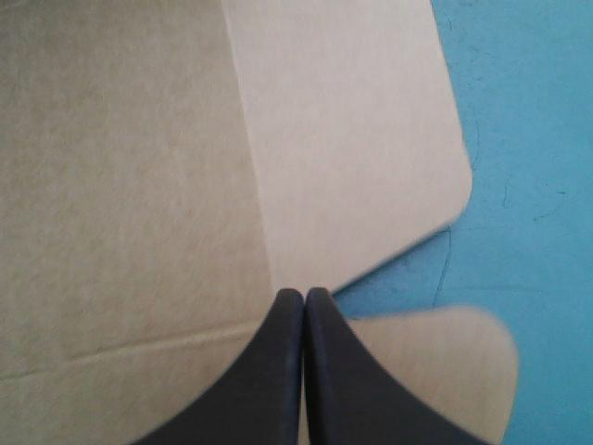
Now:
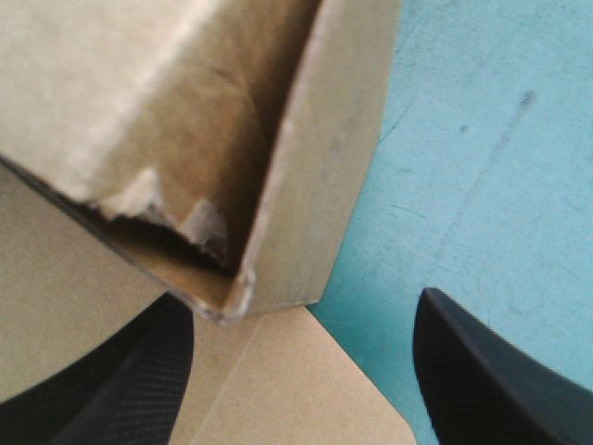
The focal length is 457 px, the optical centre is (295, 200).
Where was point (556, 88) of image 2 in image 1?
out of view
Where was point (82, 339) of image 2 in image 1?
[105, 183]
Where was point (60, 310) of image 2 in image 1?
[72, 169]
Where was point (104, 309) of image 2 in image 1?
[114, 151]
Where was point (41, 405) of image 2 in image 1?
on the gripper
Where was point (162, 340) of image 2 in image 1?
on the gripper
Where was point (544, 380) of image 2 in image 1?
on the gripper
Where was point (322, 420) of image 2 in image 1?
[354, 150]
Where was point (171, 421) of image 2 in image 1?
on the gripper
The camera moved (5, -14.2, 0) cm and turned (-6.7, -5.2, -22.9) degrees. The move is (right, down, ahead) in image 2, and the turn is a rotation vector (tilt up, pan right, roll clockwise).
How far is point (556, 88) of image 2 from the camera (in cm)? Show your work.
Match in image 1: out of view, so can't triangulate
Estimated depth ≈ 25.4 cm
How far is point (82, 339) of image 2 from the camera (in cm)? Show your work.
Match in image 1: (105, 183)
Lens distortion: small
Corrected for the turn = (105, 183) rotated by (6.7, 5.2, 22.9) degrees = (179, 68)
Parallax in y = 68 - 339 = -271 px
Pixels from centre = 68 - 200 = -132 px
Depth = (focal length * move down - pixels from centre * move ahead) / parallax = (457 * (-14.2) - (-132) * 0) / (-271) = (-6489.4 - 0) / (-271) = -6489.4 / (-271) = 23.9 cm
